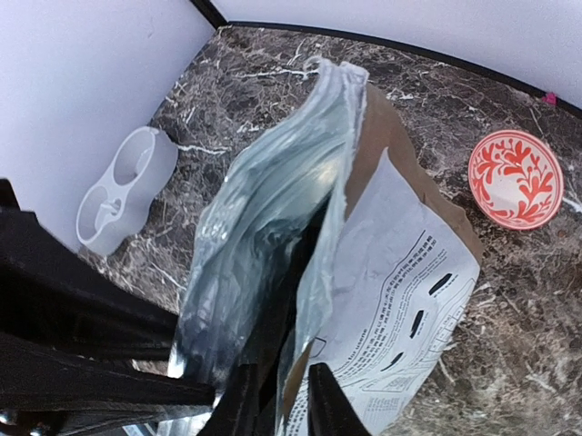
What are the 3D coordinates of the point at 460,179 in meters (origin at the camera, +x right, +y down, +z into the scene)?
(0.221, -0.049, 0.343)

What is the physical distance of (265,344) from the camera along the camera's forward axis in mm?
91

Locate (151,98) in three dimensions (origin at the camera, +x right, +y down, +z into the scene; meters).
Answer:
(-0.315, -0.288, 0.666)

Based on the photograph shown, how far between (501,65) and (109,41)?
74.4 centimetres

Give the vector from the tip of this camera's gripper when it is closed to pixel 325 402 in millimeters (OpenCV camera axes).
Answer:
(10, -9, -30)

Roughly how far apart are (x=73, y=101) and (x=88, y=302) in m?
0.660

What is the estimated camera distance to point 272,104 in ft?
1.659

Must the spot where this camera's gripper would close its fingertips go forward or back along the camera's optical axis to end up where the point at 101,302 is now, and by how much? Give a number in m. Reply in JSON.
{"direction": "back", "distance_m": 0.018}

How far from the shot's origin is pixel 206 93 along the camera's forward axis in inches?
23.38

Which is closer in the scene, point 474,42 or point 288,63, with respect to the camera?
point 474,42

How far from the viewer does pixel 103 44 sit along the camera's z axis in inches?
20.53

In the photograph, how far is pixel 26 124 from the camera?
0.474 meters

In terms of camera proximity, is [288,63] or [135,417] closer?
[135,417]

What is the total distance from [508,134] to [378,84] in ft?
0.710

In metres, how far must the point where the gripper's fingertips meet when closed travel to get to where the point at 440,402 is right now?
0.301

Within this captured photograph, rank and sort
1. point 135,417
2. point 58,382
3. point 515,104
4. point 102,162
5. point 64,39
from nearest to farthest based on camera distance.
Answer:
point 58,382 → point 135,417 → point 515,104 → point 64,39 → point 102,162

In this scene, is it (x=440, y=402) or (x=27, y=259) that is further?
(x=440, y=402)

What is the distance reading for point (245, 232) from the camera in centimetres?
8.4

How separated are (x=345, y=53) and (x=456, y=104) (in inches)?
8.34

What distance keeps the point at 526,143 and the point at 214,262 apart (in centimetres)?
36.1

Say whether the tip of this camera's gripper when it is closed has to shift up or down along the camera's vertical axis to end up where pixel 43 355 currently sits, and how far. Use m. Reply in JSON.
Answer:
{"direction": "up", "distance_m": 0.018}

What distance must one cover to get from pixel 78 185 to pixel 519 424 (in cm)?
89.7

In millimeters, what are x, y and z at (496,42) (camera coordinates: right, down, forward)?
(303, -251, 321)

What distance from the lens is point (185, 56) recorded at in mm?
681

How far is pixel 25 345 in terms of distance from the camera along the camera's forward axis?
0.054 metres

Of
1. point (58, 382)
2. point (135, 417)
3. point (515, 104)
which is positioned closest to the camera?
point (58, 382)

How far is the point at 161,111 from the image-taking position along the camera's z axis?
2.130ft
